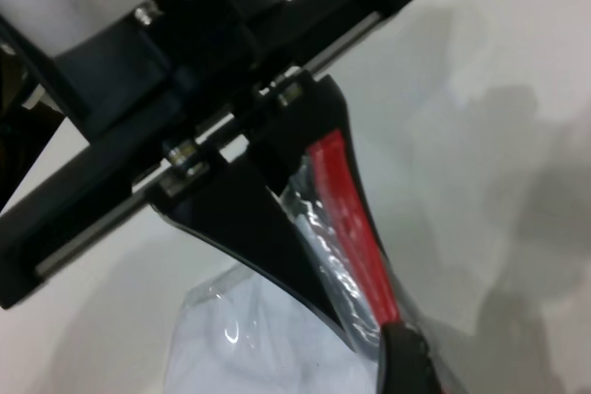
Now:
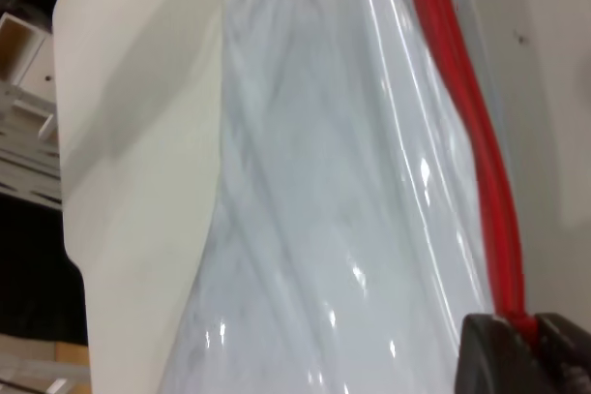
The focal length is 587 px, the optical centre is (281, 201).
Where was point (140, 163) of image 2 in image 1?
out of view
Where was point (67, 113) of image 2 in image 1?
[16, 379]
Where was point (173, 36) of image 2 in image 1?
[151, 299]
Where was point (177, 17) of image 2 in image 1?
[155, 278]
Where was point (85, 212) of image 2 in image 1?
out of view
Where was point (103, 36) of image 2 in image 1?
[62, 287]
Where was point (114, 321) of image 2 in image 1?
out of view
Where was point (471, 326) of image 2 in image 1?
on the gripper
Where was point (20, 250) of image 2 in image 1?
out of view
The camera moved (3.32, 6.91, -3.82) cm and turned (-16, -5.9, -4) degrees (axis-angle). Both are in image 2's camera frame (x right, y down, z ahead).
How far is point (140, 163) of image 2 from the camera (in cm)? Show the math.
Match in image 1: out of view, so can't triangulate
Estimated depth ≈ 40.0 cm
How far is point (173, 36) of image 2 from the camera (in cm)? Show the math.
Match in image 1: (151, 299)
Lens distortion: small
Corrected for the turn = (151, 299) rotated by (16, 5.9, 4) degrees = (213, 127)
Disparity in y = 127 - 36 = 91 px
Pixels from centre = 127 - 201 = -74 px
Depth = (focal length * move down - pixels from centre * move ahead) / disparity = (587 * 6.91 - (-74) * (-3.82)) / 91 = (4056.17 - 282.68) / 91 = 3773.49 / 91 = 41.5 cm
